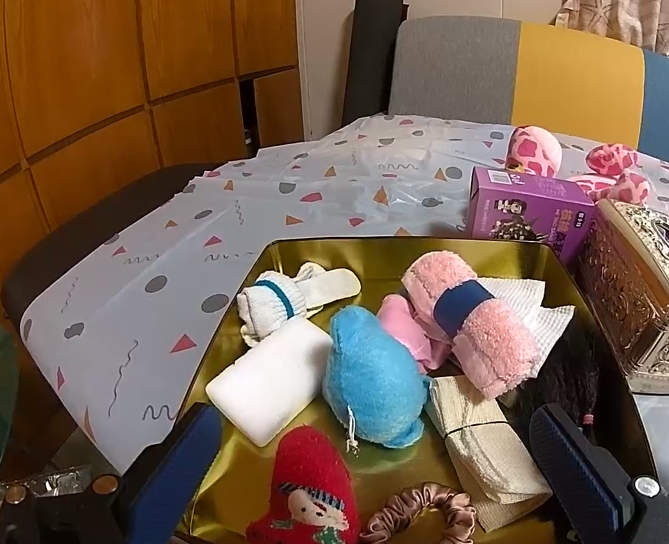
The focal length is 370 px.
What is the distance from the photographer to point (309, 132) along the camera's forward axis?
1568 mm

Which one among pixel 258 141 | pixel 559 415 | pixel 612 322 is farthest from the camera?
pixel 258 141

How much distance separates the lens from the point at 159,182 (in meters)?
0.75

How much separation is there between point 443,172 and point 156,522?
23.92 inches

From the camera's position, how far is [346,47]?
1.27 m

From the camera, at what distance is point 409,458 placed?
0.21 meters

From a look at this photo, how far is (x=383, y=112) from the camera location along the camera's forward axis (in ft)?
3.75

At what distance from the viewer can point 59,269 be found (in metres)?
0.49

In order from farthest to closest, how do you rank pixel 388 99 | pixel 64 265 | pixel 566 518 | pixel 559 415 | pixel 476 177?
pixel 388 99 → pixel 64 265 → pixel 476 177 → pixel 566 518 → pixel 559 415

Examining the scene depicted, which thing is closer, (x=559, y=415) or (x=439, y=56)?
(x=559, y=415)

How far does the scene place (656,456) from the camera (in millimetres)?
167

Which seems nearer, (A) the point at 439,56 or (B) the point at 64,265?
(B) the point at 64,265

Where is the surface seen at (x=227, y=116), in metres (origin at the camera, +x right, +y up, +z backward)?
(-0.367, 0.522, -1.134)

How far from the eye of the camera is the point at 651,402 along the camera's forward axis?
0.20 meters

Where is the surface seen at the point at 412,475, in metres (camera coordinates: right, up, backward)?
(0.046, -0.126, -0.200)

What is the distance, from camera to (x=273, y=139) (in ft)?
4.46

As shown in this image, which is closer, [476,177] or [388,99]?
[476,177]

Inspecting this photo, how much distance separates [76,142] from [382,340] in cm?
87.4

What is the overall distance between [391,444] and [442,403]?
42mm

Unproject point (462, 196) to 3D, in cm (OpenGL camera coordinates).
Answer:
(18.5, 11.3, -51.1)

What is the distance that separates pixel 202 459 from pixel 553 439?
0.10 metres

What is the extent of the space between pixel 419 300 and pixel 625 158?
1.095 ft

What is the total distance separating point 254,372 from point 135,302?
0.757 feet
